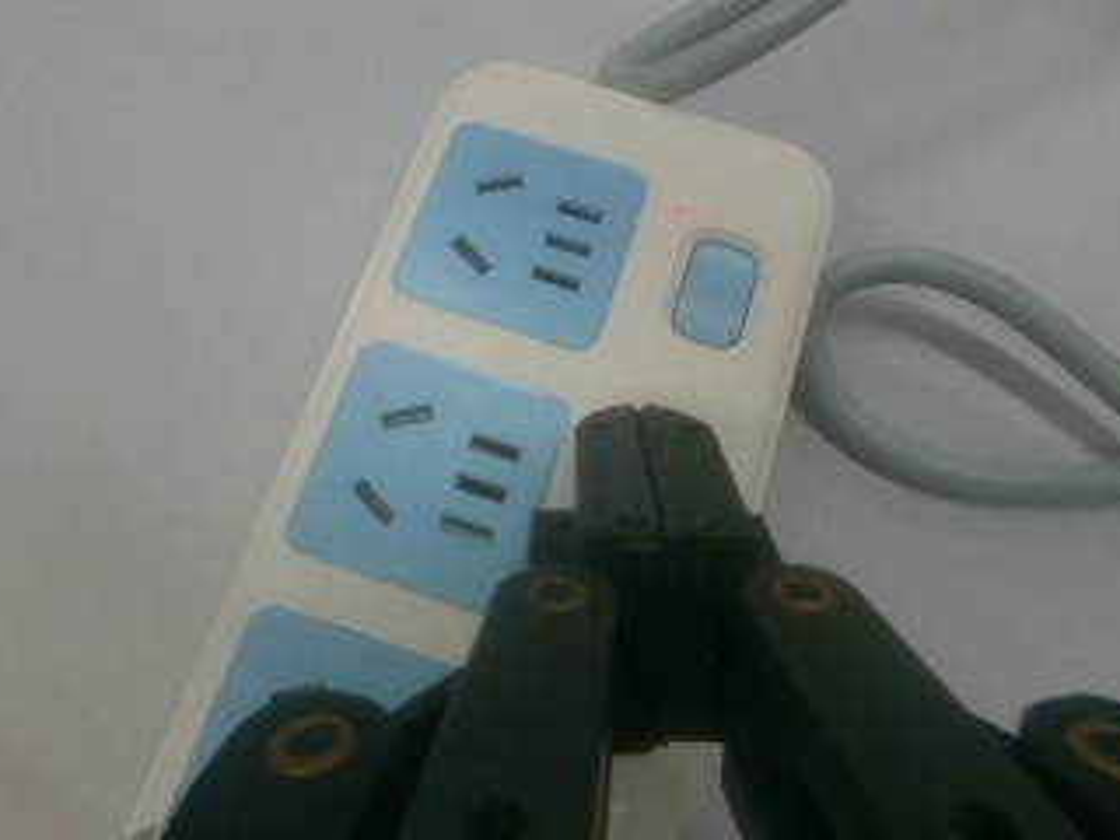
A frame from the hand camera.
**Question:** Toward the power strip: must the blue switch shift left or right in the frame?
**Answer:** left

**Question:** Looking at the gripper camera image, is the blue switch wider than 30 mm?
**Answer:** No.

